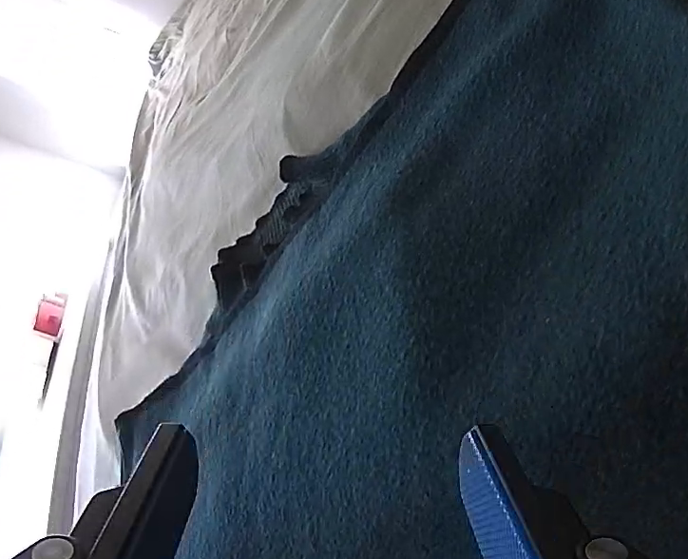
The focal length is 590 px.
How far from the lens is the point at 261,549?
0.775 ft

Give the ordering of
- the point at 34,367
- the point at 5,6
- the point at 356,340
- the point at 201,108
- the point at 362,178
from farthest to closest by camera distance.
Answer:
1. the point at 34,367
2. the point at 5,6
3. the point at 201,108
4. the point at 362,178
5. the point at 356,340

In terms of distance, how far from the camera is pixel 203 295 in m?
0.443

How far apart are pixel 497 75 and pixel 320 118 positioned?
0.168 meters

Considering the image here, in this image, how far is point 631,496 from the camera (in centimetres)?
11.3

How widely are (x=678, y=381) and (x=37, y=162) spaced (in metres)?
2.392

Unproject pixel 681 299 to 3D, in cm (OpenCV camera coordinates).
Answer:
(7.6, 0.4, 11.7)

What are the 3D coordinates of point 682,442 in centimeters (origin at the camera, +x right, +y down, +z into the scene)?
(7.3, 3.5, 10.7)

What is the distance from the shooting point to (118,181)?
223.8cm

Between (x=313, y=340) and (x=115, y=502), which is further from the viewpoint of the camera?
(x=313, y=340)

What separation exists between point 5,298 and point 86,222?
57.9 cm

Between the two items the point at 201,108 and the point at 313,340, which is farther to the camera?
the point at 201,108

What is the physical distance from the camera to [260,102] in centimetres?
50.1

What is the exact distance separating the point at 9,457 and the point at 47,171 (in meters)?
1.199

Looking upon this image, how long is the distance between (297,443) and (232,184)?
11.37 inches

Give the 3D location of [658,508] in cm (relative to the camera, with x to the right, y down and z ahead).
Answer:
(6.8, 4.9, 10.6)

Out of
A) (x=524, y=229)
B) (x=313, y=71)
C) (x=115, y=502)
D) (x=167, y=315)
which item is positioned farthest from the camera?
(x=167, y=315)

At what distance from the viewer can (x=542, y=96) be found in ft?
0.589

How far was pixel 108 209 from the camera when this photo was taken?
84.40 inches

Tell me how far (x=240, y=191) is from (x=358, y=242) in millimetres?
232

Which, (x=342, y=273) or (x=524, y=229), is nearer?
(x=524, y=229)

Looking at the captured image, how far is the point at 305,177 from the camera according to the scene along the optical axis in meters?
0.327

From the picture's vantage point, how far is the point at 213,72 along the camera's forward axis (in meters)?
0.884
